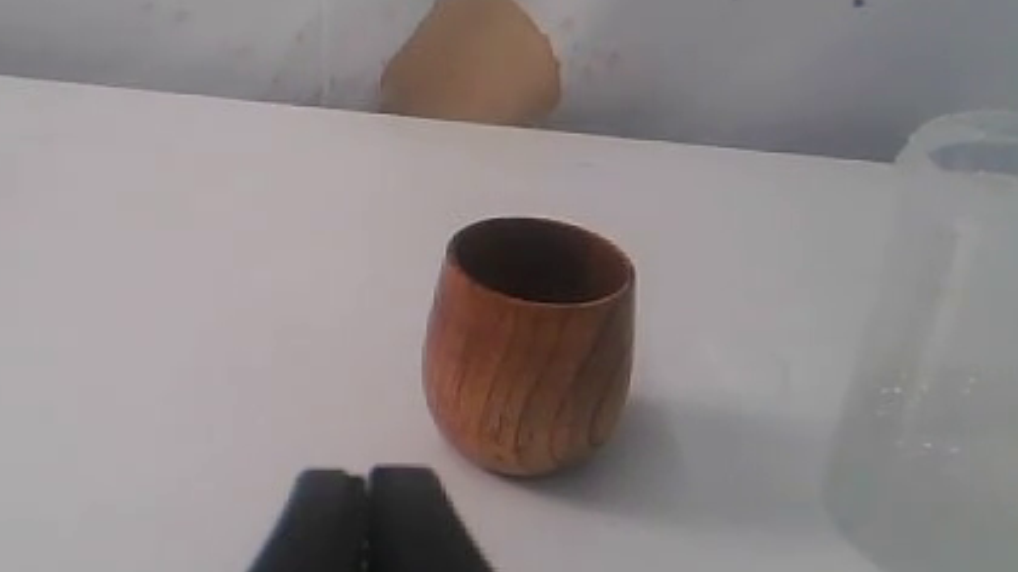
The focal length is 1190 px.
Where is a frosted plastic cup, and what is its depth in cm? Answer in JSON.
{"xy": [975, 473], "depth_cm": 37.2}
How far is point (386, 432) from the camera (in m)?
0.455
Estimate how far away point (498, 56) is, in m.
0.755
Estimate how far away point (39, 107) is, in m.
0.725
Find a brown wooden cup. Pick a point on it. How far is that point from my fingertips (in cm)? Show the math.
Where the fingertips would meet: at (362, 533), depth ≈ 12.0 cm
Brown wooden cup: at (529, 340), depth ≈ 38.9 cm
Ahead = object depth - fingertip depth = 38.9 - 12.0 = 26.9 cm
Right of the fingertips ≈ 5.8 cm
Down from the fingertips ≈ 0.9 cm
Total distance = √(ahead² + right² + down²) = √(26.9² + 5.8² + 0.9²) = 27.5 cm
